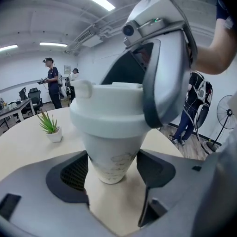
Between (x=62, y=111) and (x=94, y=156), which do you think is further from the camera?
(x=62, y=111)

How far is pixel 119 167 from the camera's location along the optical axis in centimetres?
7.1

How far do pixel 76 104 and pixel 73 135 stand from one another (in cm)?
28.3

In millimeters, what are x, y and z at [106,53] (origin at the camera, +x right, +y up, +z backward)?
(-439, 2609, -2163)

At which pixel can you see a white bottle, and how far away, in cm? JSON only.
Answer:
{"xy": [109, 157], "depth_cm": 5.7}

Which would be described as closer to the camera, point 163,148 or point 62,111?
point 163,148

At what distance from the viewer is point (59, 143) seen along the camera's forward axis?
0.206 m

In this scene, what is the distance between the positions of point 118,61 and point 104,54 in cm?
333.0

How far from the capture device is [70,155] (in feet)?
0.192

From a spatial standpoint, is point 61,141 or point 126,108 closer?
point 126,108

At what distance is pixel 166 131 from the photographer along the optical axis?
1.724 metres

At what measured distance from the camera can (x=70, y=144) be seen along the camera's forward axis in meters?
0.215

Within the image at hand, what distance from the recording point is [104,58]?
2266mm

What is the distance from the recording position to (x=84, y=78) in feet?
10.828

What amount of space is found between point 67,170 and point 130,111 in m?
0.068

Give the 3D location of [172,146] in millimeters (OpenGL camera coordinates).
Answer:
(226, -115, -248)

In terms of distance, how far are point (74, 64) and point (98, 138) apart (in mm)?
5321

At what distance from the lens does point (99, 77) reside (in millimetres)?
2746
